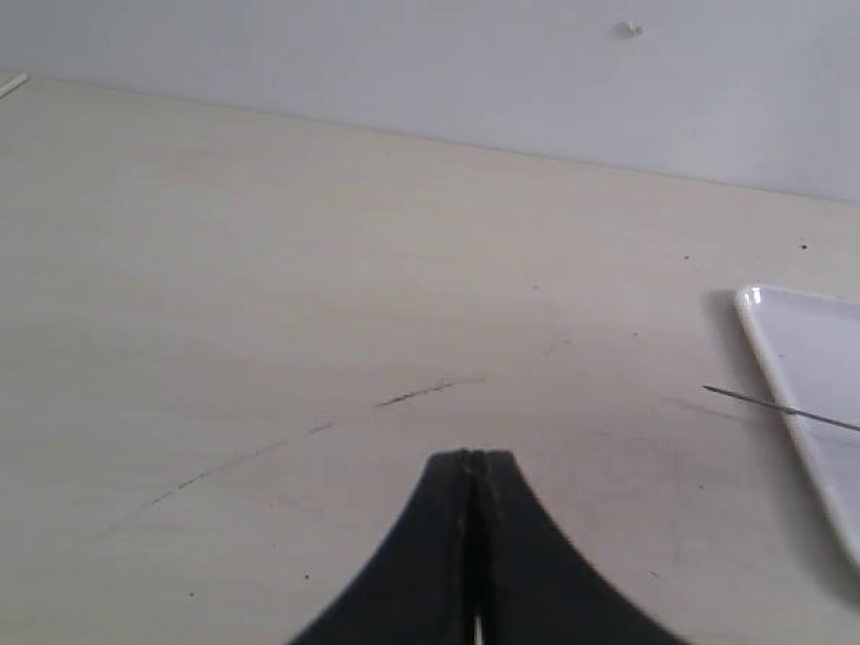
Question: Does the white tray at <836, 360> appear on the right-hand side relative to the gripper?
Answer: yes

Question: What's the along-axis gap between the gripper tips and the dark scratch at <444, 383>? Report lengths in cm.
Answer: 25.4

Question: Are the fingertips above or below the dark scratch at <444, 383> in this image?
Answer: below

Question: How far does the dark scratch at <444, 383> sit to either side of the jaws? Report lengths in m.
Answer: left by 0.011

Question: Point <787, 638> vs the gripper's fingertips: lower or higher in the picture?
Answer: lower

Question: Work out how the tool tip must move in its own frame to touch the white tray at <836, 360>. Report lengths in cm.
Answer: right by 24.6, down by 12.3, forward by 33.2

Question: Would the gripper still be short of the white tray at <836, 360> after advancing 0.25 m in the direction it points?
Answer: yes

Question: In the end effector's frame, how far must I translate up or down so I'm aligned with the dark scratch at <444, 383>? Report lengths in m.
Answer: down by 0.102

